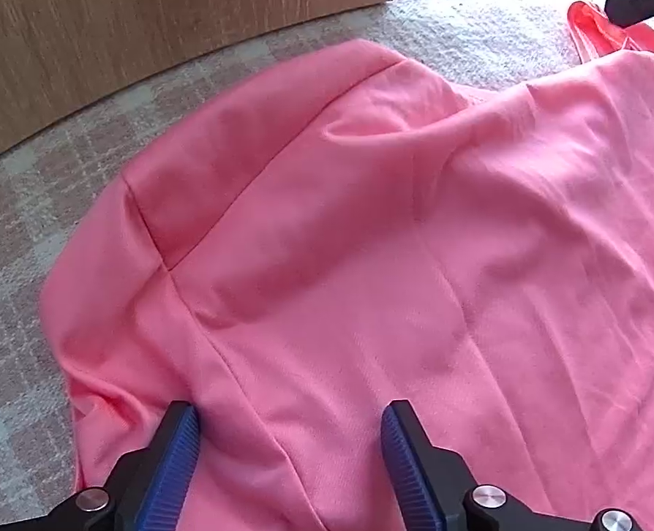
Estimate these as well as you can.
pink shirt position in the image ... [445, 273]
the point at [40, 157] range from camera ... 16.4 cm.
